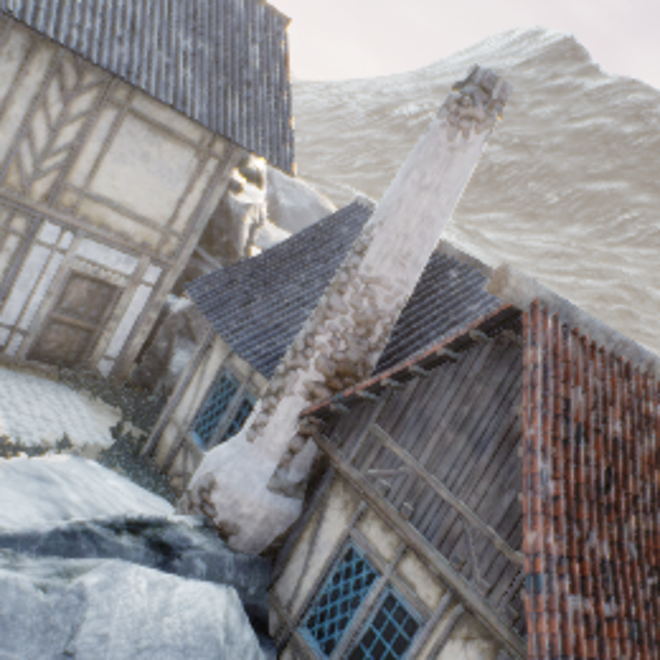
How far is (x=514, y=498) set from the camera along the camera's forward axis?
790 centimetres

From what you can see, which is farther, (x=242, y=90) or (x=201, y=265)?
(x=201, y=265)

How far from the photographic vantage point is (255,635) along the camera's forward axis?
374 inches

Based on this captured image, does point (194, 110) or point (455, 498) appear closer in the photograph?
point (455, 498)

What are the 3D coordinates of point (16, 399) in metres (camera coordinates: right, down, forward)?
(-5.48, 1.27, 14.95)

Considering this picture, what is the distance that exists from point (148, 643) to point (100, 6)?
1143 cm

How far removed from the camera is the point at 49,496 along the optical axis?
1145 centimetres

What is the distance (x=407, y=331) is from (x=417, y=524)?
13.5 feet

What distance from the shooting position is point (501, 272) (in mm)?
7914

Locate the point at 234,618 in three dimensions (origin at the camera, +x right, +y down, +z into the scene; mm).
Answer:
(-1058, 3322, 9344)

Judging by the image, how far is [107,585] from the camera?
8.12 metres

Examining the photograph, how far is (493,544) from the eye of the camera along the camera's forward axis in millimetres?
7878

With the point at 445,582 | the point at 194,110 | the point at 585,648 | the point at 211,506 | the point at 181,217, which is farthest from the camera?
the point at 181,217

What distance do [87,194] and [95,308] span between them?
2.40 m

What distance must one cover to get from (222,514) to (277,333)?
3.62 m

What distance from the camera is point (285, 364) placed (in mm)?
10623

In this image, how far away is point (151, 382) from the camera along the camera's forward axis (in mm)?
18607

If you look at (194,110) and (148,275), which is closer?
(194,110)

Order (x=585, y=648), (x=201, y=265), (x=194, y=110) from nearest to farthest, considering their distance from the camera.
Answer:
(x=585, y=648) < (x=194, y=110) < (x=201, y=265)

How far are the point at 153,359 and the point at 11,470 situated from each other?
7133 millimetres

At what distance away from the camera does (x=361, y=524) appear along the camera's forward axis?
31.5 ft

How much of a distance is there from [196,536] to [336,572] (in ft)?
5.75

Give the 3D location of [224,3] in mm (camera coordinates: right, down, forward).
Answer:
(-2162, -6929, 17939)
